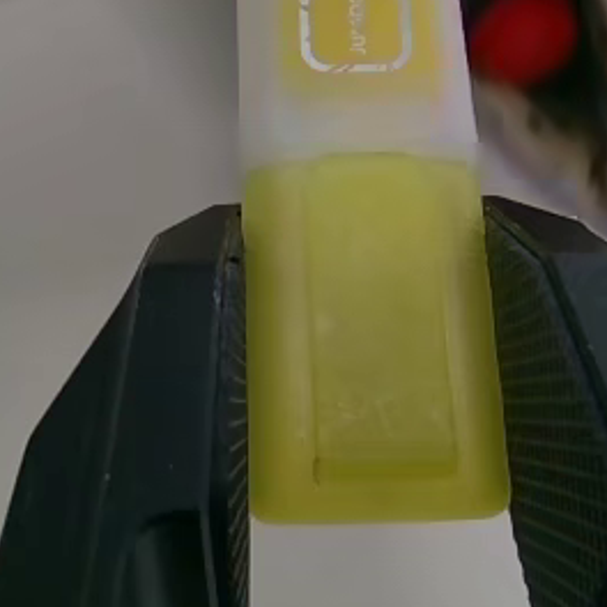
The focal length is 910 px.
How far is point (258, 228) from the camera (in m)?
0.091
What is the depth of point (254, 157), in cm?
9.4
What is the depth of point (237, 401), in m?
0.075
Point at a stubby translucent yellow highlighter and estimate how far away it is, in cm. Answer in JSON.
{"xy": [371, 362], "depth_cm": 8.4}
